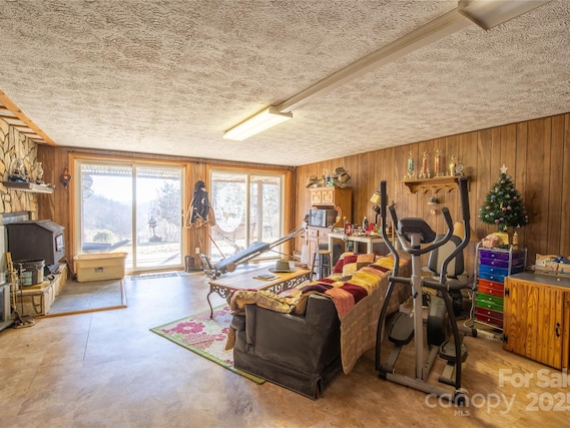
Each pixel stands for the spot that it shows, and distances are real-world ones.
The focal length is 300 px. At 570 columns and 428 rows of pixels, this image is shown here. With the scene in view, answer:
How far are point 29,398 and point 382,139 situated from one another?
15.6ft

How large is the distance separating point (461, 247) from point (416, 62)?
132 cm

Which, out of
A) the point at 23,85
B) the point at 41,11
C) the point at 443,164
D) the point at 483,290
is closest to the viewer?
the point at 41,11

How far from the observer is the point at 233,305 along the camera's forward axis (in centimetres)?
244

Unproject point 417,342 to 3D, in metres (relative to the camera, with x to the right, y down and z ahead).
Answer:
(0.99, 0.96, 2.25)

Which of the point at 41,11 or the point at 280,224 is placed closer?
the point at 41,11

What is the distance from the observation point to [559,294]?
101 inches

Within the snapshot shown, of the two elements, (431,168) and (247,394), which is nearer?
(247,394)

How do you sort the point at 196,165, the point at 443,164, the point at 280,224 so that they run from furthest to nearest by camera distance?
1. the point at 280,224
2. the point at 196,165
3. the point at 443,164

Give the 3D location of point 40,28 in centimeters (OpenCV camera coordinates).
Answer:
(-138, -105, 167)

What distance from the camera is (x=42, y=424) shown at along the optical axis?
1876 mm

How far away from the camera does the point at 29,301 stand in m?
3.52

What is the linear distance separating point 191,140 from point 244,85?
241 cm

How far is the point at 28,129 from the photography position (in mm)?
4039

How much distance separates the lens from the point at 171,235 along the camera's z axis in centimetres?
628

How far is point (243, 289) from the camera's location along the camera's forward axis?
332cm

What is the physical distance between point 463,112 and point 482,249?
1.52m

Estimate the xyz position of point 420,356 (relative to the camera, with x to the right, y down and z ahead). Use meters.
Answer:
(1.02, 1.07, 2.27)

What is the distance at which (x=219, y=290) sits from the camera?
11.4ft

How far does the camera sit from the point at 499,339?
10.2ft

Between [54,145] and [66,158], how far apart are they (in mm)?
266

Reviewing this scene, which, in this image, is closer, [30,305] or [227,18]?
[227,18]

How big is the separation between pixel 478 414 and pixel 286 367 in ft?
4.38
